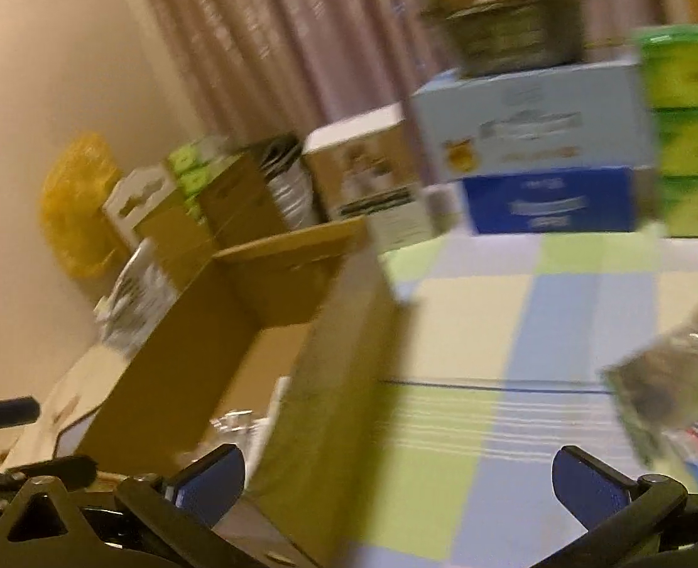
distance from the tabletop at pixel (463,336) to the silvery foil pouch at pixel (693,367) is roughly 24.5 cm
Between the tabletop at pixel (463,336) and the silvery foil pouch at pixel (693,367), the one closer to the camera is the silvery foil pouch.
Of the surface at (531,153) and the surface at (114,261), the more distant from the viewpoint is the surface at (114,261).
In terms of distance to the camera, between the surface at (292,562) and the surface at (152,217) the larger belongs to the surface at (152,217).
